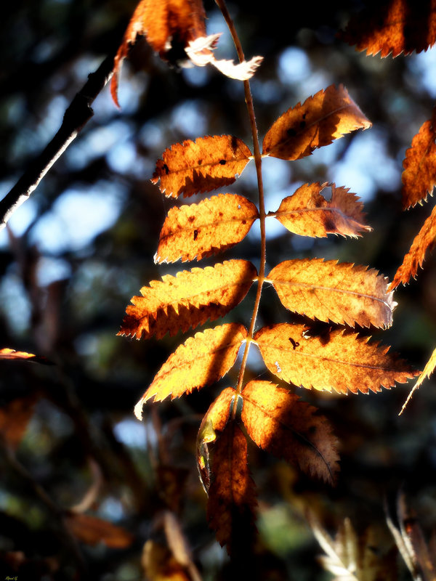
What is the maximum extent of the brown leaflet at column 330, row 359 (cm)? 4.9 centimeters
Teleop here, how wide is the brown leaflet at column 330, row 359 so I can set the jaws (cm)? 1.8 centimeters
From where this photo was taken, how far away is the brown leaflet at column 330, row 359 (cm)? 17.4 centimeters
